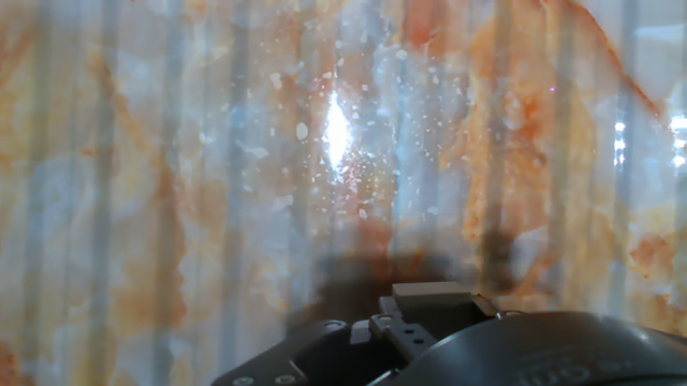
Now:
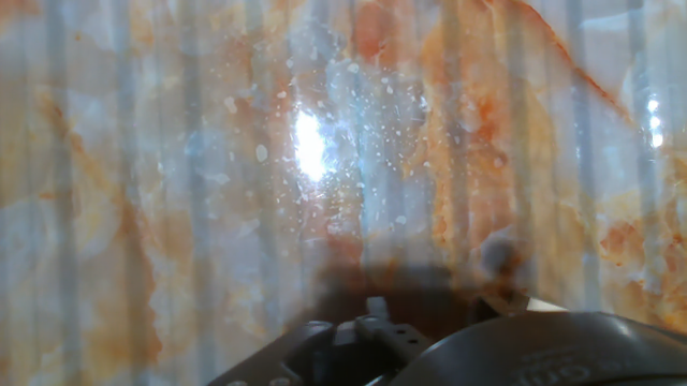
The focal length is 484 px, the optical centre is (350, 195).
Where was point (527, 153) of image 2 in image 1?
[567, 157]
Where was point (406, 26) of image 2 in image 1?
[458, 17]
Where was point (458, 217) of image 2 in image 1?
[491, 213]
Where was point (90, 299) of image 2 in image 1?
[122, 258]
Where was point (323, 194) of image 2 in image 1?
[358, 178]
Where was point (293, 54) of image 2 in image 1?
[343, 35]
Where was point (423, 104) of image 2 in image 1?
[468, 97]
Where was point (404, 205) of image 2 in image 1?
[437, 196]
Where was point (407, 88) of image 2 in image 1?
[453, 79]
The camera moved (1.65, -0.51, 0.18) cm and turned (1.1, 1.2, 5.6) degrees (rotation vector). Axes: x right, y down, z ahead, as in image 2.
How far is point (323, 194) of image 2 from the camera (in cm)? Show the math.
Match in image 1: (358, 178)
Lens distortion: small
Corrected for the turn = (358, 178) rotated by (-1.1, -1.2, -5.6) degrees = (347, 187)
Disparity in x = 347 - 323 = 24 px
Pixels from centre = 347 - 350 = -3 px
Depth = (focal length × move right - pixels from centre × move ahead) / disparity = (484 × 1.65 - (-3) × 0.18) / 24 = (798.6 - (-0.54)) / 24 = 799.14 / 24 = 33.3 cm
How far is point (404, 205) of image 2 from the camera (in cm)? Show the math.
Match in image 1: (437, 196)
Lens distortion: small
Corrected for the turn = (437, 196) rotated by (-1.1, -1.2, -5.6) degrees = (427, 197)
Disparity in x = 427 - 404 = 23 px
Pixels from centre = 427 - 350 = 77 px
Depth = (focal length × move right - pixels from centre × move ahead) / disparity = (484 × 1.65 - 77 × 0.18) / 23 = (798.6 - 13.86) / 23 = 784.74 / 23 = 34.1 cm
